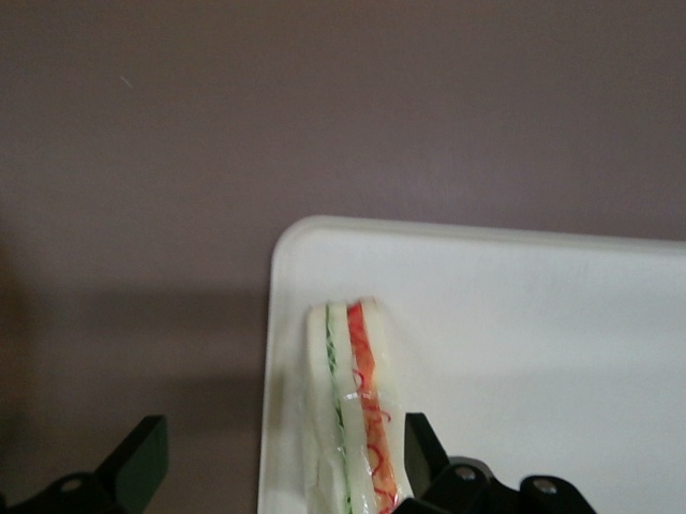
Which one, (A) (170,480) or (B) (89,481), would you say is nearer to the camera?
(B) (89,481)

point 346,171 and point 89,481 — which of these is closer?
point 89,481

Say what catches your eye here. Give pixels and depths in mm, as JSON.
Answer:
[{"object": "tray", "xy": [535, 353], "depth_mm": 302}, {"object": "sandwich", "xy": [353, 407], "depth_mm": 239}]

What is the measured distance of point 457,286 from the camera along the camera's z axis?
29.8cm

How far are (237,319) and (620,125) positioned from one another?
31.4cm

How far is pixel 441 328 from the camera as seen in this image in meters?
0.297

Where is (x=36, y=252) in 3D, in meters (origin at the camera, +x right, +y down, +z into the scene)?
(-0.210, -0.007, 0.281)

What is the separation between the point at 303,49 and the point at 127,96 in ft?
0.415

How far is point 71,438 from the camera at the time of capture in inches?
11.18

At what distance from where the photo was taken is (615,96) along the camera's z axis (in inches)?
12.08

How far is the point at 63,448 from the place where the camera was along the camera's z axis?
284mm

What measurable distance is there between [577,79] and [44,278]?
40.5 centimetres

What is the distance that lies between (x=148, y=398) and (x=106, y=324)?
0.193 feet

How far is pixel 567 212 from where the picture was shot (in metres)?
0.304

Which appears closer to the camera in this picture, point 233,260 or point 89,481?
point 89,481

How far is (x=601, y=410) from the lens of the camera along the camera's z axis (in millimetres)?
306

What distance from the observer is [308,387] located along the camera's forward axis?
26.5 centimetres

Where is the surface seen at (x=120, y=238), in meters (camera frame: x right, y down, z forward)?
(-0.155, -0.017, 0.285)
